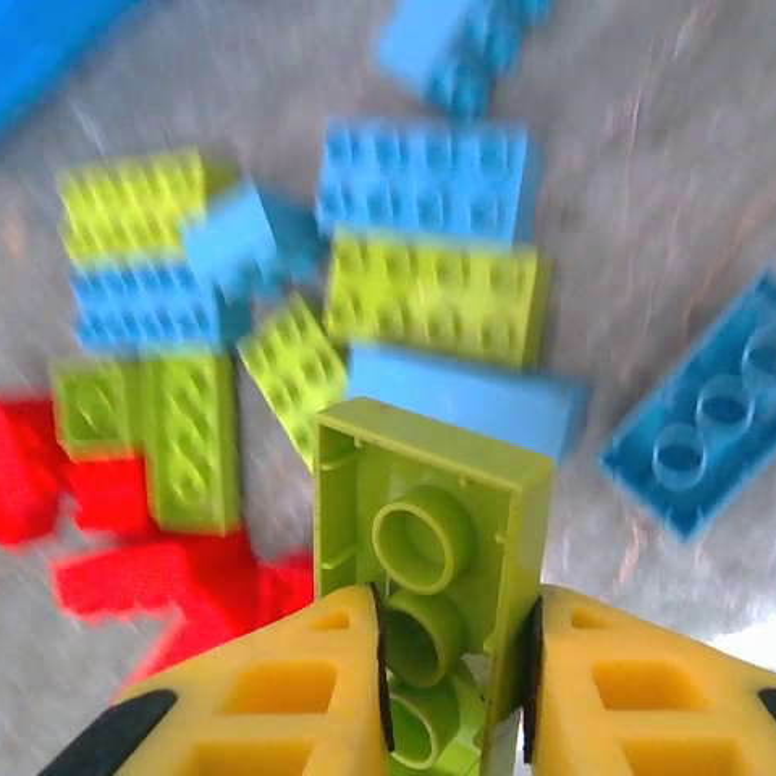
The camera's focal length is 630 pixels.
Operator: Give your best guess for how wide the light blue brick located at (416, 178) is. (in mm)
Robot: About 32 mm
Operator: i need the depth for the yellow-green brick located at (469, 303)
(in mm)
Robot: About 177 mm
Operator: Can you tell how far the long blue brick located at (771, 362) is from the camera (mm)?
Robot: About 151 mm
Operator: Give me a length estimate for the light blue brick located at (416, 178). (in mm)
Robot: About 66 mm
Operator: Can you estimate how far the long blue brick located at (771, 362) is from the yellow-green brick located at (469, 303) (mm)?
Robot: About 79 mm
